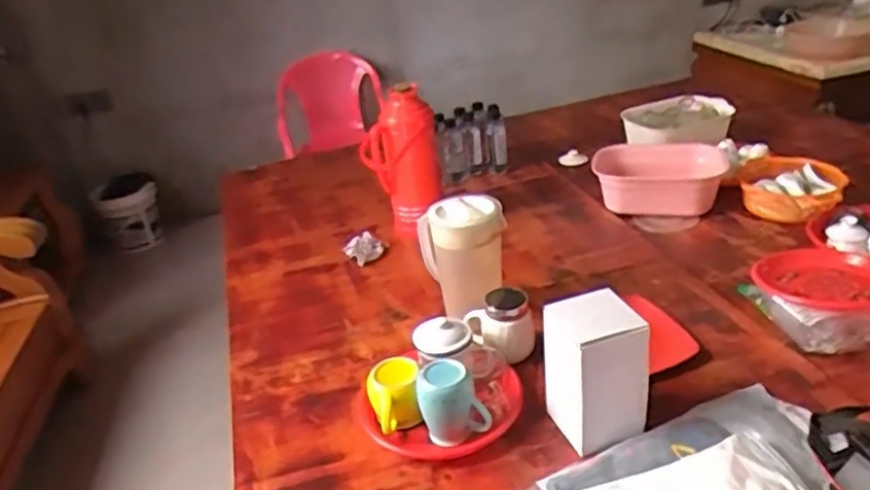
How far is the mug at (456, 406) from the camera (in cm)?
100.4
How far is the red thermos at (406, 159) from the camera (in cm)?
159.0
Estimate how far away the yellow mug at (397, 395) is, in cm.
104.4
